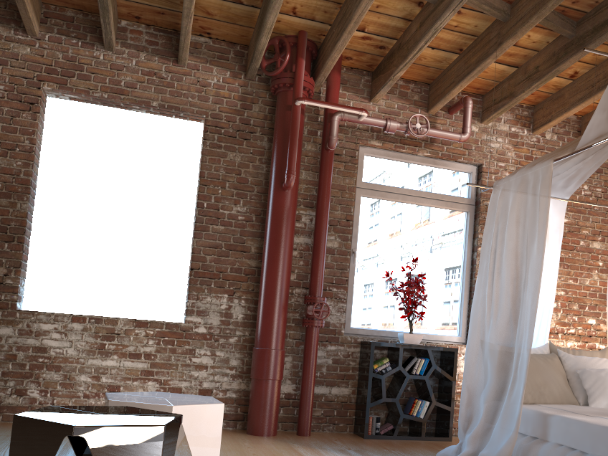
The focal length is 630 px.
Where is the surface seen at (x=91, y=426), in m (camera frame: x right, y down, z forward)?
(-0.72, 0.67, 2.14)

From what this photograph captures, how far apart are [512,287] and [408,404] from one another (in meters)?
1.80

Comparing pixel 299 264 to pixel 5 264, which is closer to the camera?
pixel 5 264

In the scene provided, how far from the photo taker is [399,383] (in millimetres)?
5512

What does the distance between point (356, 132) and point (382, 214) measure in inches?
31.4

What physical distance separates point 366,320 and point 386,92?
209 centimetres

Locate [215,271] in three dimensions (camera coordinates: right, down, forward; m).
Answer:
(-0.76, 0.38, 5.53)

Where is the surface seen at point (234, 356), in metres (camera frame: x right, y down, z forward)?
(-0.60, 1.11, 5.45)

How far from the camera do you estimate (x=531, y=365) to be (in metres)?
4.38

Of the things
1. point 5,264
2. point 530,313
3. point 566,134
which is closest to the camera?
point 530,313

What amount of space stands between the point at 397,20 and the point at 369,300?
7.99 feet

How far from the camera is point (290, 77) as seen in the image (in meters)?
5.56

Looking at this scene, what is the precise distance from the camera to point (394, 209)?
609cm

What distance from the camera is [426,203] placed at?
6154 mm

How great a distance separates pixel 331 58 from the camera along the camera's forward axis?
5.36 meters

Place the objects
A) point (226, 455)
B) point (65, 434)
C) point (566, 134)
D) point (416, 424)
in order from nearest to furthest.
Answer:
point (65, 434) → point (226, 455) → point (416, 424) → point (566, 134)

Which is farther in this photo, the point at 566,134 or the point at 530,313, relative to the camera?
the point at 566,134

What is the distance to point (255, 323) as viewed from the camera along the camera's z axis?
5.53 m

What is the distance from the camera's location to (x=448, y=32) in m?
5.32

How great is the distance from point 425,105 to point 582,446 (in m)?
3.75

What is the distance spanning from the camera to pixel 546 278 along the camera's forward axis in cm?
481

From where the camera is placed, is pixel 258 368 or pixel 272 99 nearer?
pixel 258 368

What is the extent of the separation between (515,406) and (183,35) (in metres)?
3.75
